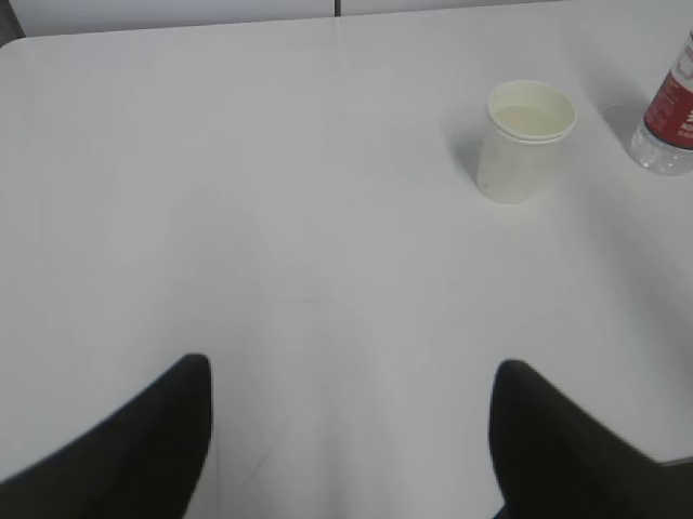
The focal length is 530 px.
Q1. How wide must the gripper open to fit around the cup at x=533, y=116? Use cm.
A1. 5.5

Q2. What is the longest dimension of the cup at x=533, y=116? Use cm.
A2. 9.5

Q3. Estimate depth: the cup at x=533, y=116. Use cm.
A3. 40.6

